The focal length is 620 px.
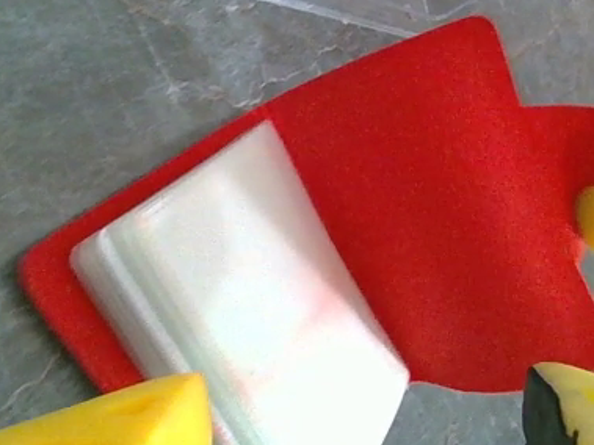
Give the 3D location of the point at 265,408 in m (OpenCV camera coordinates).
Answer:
(-0.007, 0.045, 0.157)

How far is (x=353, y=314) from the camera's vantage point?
0.189 m

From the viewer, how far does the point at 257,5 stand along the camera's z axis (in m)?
0.203

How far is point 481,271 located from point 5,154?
127mm

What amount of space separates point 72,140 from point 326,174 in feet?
0.232

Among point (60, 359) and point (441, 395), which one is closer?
point (60, 359)

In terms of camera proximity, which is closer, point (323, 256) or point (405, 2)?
point (323, 256)

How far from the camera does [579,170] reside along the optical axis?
17.4 cm

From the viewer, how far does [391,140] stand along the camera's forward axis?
0.176m

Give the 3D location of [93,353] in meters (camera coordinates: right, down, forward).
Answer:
(-0.044, 0.028, 0.142)

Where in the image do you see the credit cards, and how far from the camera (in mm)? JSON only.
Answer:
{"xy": [245, 328], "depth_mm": 157}

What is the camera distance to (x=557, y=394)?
0.077 m

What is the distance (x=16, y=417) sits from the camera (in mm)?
134

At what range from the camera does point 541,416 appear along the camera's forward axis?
8.2 centimetres

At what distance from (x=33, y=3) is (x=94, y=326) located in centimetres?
7.7

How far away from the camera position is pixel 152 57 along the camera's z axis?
0.559 feet

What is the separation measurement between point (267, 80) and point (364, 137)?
4.2 centimetres

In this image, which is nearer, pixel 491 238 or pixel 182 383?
pixel 182 383
